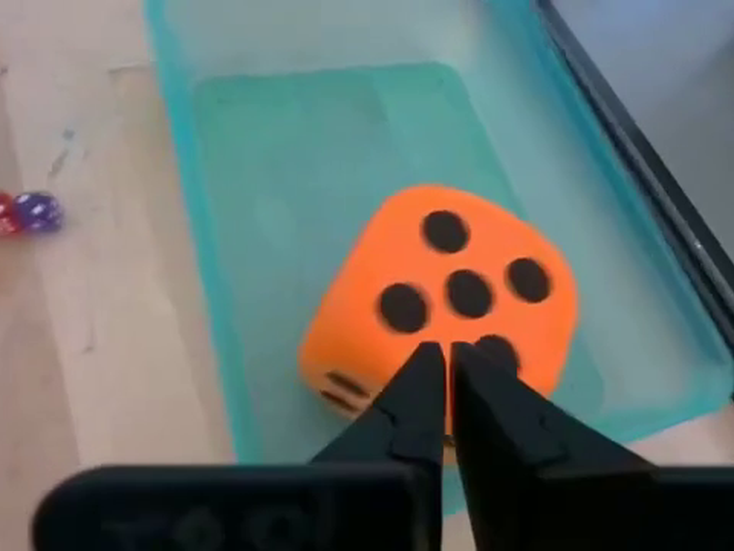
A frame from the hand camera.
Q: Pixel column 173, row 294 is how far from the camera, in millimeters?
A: 230
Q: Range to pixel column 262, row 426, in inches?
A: 8.3
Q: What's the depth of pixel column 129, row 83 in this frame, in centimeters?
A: 27.3
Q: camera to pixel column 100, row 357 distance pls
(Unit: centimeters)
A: 21.4
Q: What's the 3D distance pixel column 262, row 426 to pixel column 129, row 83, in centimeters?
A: 19.6
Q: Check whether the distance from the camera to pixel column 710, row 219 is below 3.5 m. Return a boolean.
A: true
